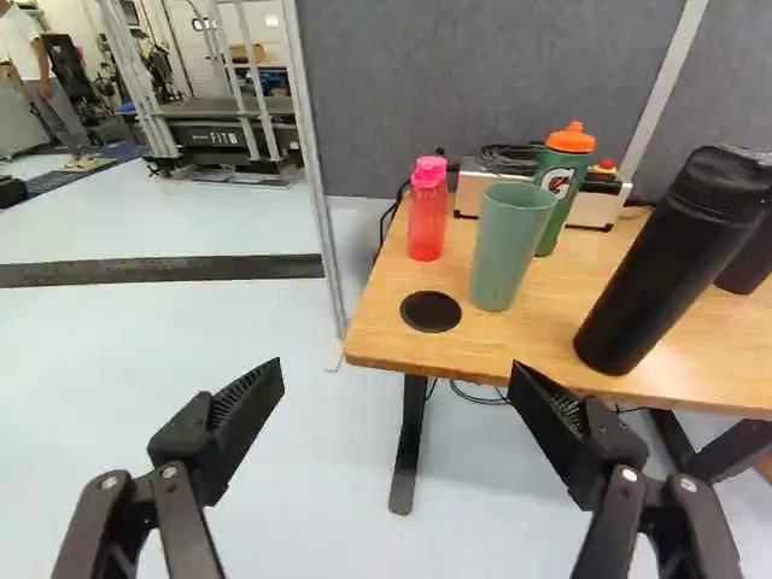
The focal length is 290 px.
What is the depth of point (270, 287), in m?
1.589
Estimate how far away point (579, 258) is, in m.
0.552
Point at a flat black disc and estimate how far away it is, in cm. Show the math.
Pixel: (432, 313)
Endpoints: (399, 311), (461, 311)
Apparent size = 461 − 399 = 62 px
True size ≈ 9.3 cm
Depth = focal length × true size ÷ apparent size = 290 × 9.3 ÷ 62 = 43.5 cm
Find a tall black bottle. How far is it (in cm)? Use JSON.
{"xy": [659, 279], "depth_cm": 26.6}
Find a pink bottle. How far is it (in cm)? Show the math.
Pixel: (426, 208)
Endpoints: (424, 261), (431, 154)
Apparent size = √((431 − 424)² + (261 − 154)²) = 107 px
True size ≈ 17.9 cm
Depth = focal length × true size ÷ apparent size = 290 × 17.9 ÷ 107 = 48.5 cm
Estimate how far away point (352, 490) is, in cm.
85.1
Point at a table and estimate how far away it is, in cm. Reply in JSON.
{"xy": [382, 320], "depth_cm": 42.6}
